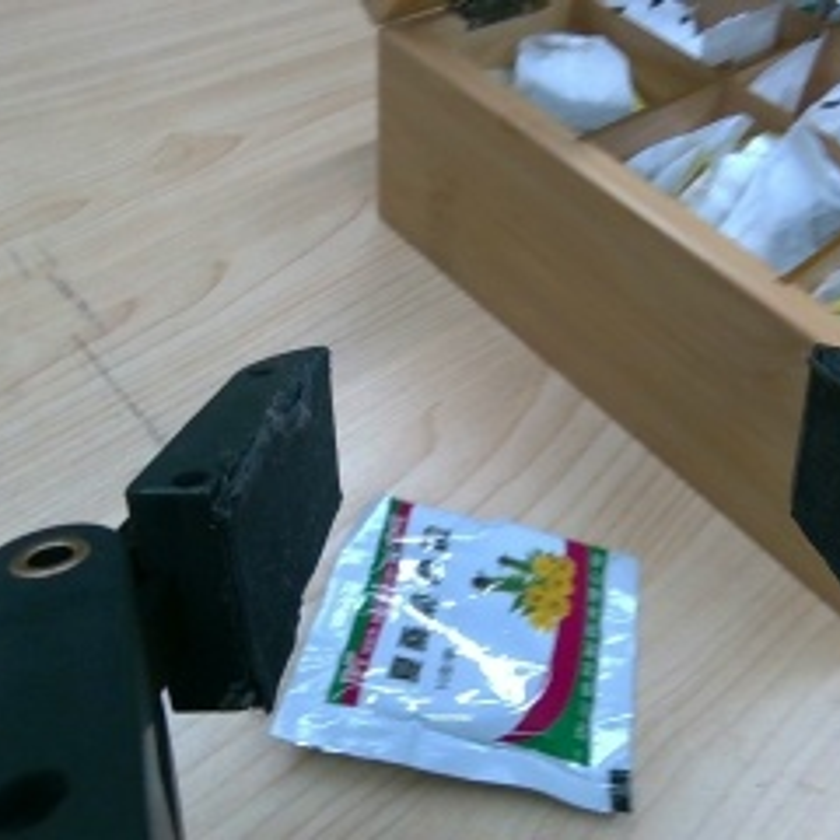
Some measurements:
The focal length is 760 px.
At which pixel can you see a sachet, and how far away, in centimetres? <467, 645>, 18.7 cm
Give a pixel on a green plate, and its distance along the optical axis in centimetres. I can't find the green plate in this picture.
